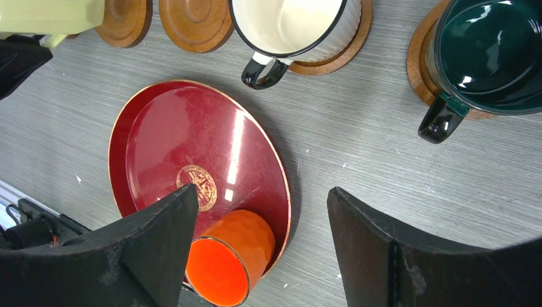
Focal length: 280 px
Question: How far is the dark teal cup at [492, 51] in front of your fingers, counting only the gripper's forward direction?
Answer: 129 millimetres forward.

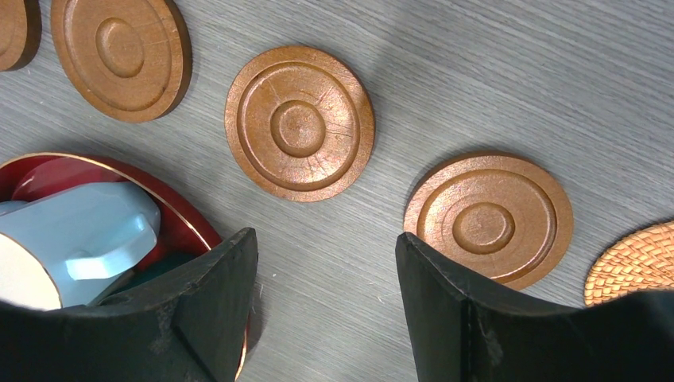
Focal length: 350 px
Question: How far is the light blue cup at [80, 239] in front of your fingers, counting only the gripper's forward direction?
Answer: 38 millimetres forward.

